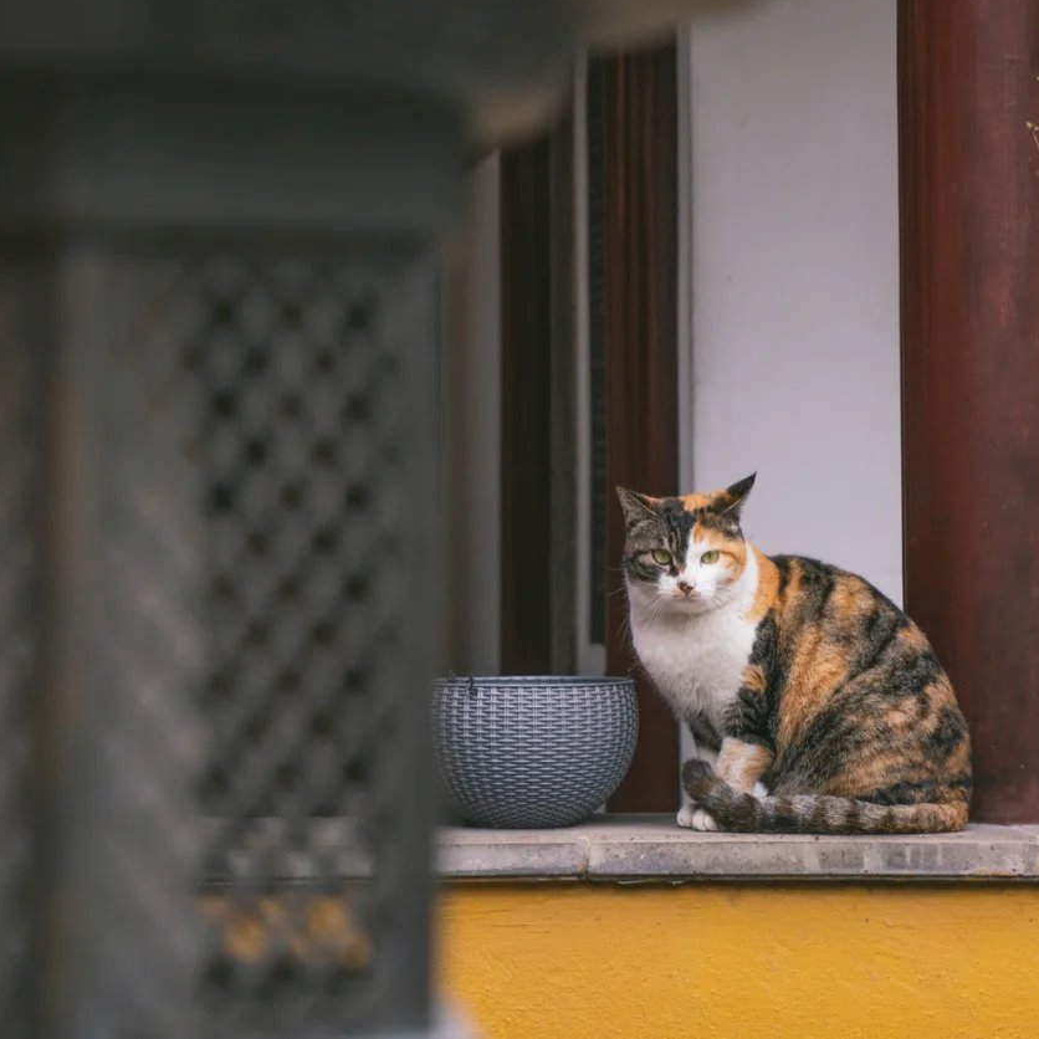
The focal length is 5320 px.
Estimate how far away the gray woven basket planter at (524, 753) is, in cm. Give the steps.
Opposite edges: (437, 749), (635, 749)
True span ≈ 29.2 cm
Span in the image = 635 - 437 = 198 px
Distance = focal length · true span / span in the image = 5320 · 29.2 / 198 = 784.6 cm
